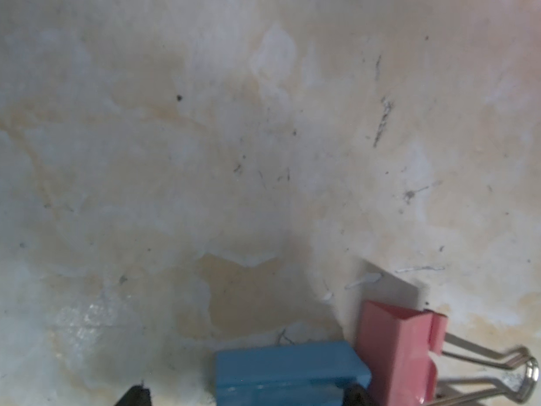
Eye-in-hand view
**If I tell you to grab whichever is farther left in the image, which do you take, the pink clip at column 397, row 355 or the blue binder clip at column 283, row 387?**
the blue binder clip

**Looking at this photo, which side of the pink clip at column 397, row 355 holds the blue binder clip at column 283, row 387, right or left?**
left

